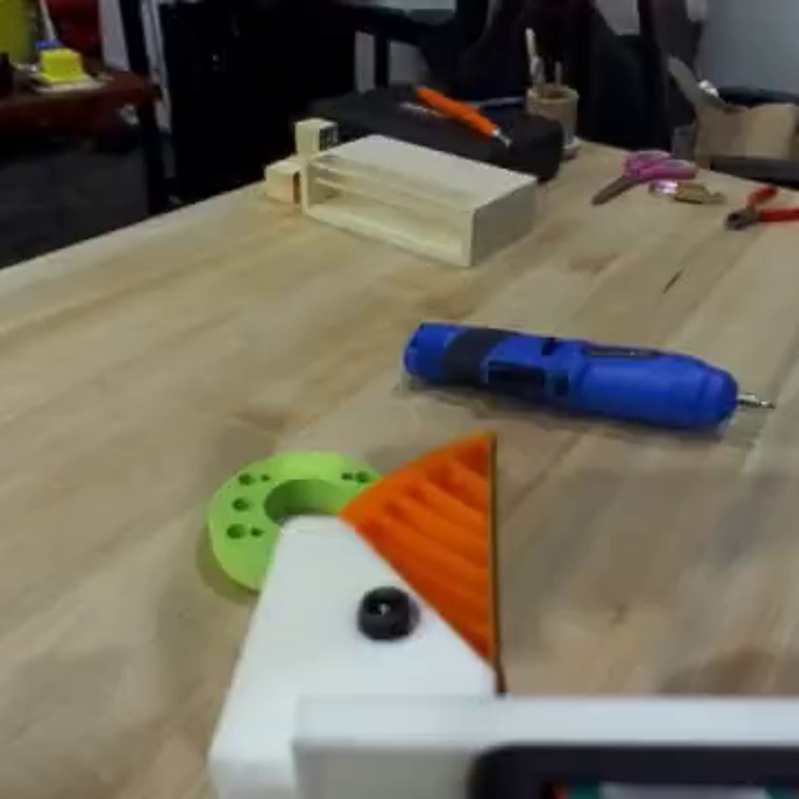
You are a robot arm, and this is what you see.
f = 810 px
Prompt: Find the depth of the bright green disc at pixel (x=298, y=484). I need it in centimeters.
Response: 40.4 centimeters.

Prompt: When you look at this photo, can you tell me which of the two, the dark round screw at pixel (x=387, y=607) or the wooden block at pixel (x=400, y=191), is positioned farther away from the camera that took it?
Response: The wooden block.

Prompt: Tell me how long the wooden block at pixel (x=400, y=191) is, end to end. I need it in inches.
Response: 8.4 inches.

